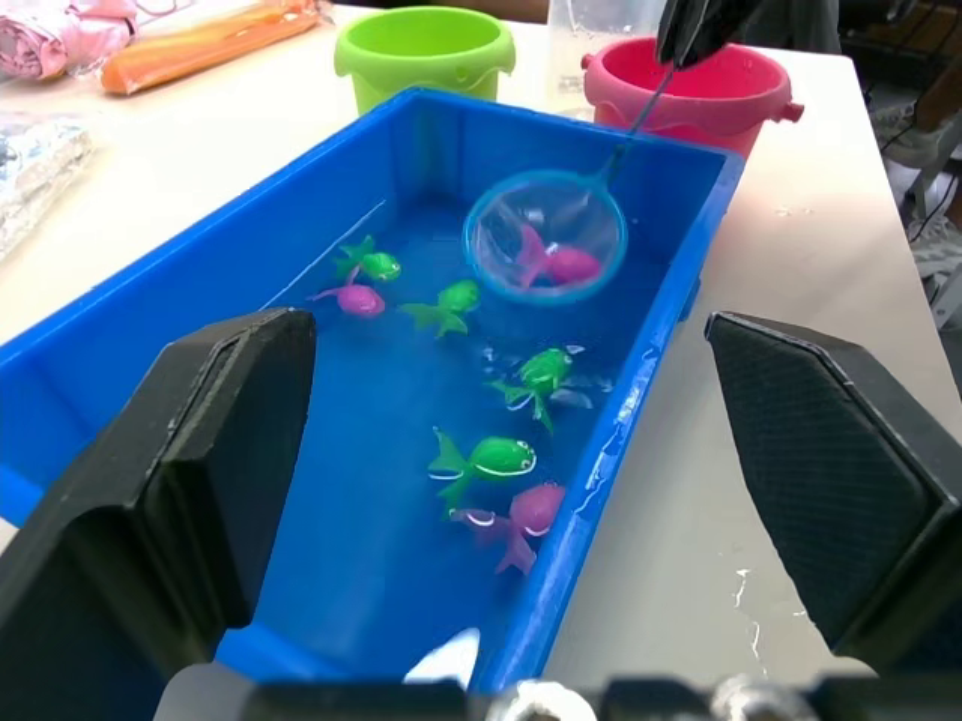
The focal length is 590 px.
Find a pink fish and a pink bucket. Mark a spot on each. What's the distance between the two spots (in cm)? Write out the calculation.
Pink fish: pixel (565, 263), depth ~ 27.6 cm
Pink bucket: pixel (716, 104), depth ~ 29.3 cm
Offset across the image ~ 11.5 cm
Depth offset = 29.3 - 27.6 = 1.7 cm
Total distance = sqrt(offset across the image**2 + depth offset**2) = sqrt(11.5**2 + 1.7**2) = 11.6 cm
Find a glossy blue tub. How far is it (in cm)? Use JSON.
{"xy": [372, 582], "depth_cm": 19.8}
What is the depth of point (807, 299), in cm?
32.6
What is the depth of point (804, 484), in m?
0.073
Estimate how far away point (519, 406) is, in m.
0.244
